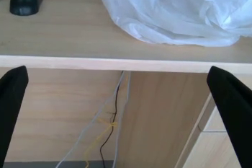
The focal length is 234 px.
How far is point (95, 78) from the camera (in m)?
0.898
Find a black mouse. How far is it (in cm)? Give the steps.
Position in the image: (25, 2)
Edge pixels: (10, 2), (40, 2)
Span in the image = 40 - 10 = 30 px
Actual span ≈ 5.3 cm
Depth = focal length × actual span / span in the image = 234 × 5.3 / 30 = 41.3 cm
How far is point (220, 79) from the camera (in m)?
0.120
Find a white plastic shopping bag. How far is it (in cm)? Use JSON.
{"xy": [186, 0], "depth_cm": 29.2}
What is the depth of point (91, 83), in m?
0.909
